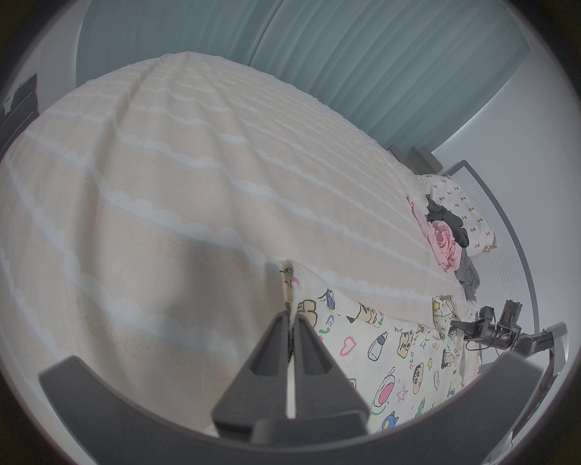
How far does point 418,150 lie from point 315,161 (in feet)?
5.207

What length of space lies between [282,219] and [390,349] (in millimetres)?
211

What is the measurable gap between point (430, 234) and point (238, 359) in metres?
0.625

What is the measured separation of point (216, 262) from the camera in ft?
0.375

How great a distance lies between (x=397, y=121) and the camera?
926 millimetres

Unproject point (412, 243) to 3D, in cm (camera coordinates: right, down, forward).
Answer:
(31.2, 2.8, 33.5)

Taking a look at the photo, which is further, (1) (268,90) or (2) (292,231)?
(1) (268,90)

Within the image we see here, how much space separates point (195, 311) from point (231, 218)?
0.273 feet

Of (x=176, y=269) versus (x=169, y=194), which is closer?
(x=176, y=269)

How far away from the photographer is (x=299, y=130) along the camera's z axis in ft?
1.071

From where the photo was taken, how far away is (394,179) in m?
0.539

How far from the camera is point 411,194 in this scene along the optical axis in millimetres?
590

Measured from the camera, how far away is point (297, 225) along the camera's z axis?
0.580ft

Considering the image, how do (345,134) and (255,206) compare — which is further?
(345,134)

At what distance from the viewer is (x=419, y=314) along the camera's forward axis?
215mm

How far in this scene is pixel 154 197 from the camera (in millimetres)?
111

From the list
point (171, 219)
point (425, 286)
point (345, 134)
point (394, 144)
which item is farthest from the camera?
point (394, 144)

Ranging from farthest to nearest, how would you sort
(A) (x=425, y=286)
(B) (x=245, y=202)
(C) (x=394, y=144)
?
1. (C) (x=394, y=144)
2. (A) (x=425, y=286)
3. (B) (x=245, y=202)

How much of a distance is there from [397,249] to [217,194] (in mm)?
320

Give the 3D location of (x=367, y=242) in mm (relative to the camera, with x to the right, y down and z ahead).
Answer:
(122, 16, 231)

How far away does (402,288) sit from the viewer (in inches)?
8.80

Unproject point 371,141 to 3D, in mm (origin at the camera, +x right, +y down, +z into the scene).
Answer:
(452, -510, 740)

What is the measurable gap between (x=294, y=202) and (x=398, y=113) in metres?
1.388
